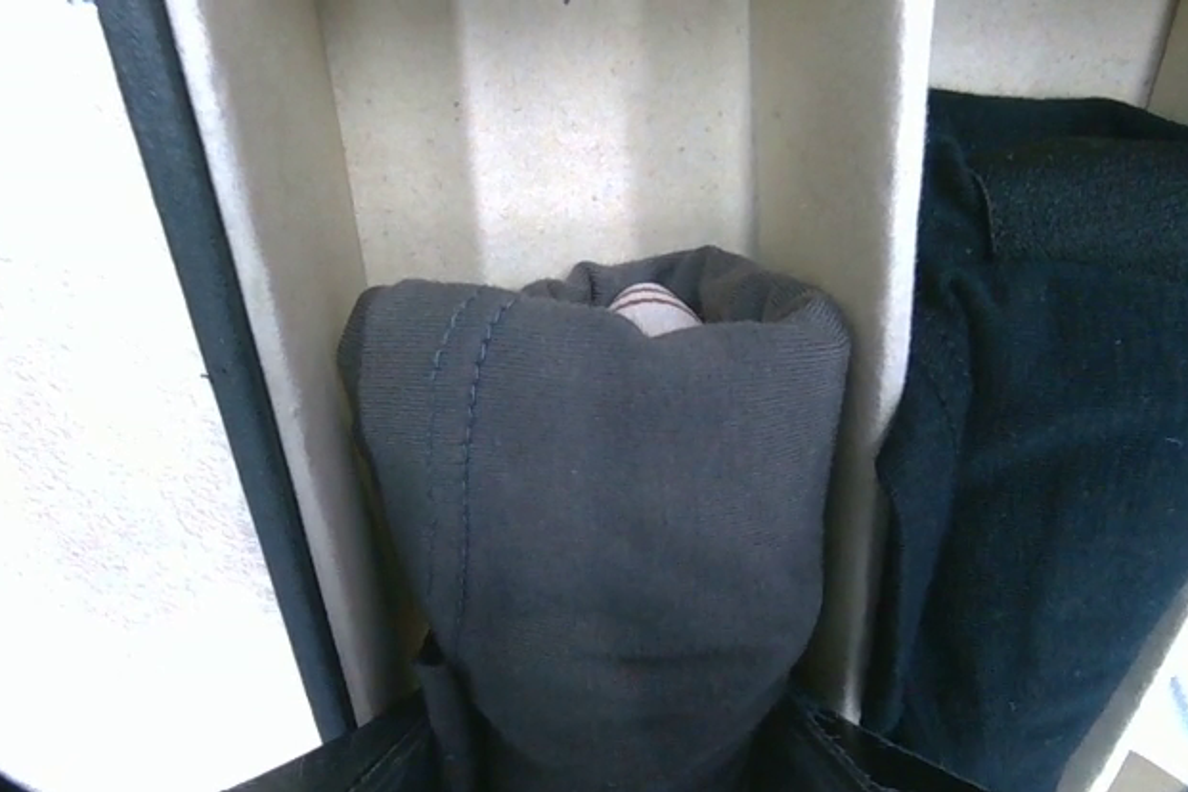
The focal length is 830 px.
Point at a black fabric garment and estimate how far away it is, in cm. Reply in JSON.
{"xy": [1150, 301], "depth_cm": 8.8}
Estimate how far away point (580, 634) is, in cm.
9.1
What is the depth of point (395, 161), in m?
0.12
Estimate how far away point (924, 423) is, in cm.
8.7
